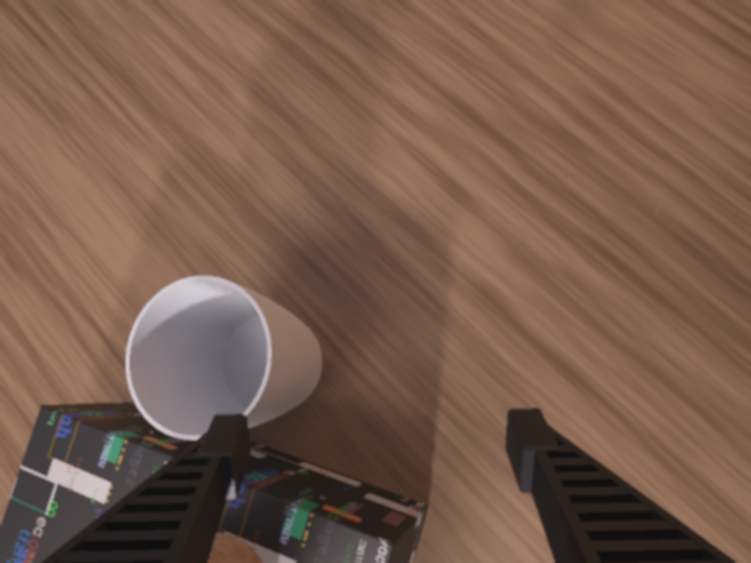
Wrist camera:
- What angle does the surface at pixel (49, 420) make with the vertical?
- 89 degrees
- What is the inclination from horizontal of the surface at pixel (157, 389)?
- 88 degrees
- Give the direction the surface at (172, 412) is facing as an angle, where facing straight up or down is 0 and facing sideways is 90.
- 88 degrees
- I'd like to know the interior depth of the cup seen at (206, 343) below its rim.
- 5.1 cm
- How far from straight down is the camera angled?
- 18 degrees
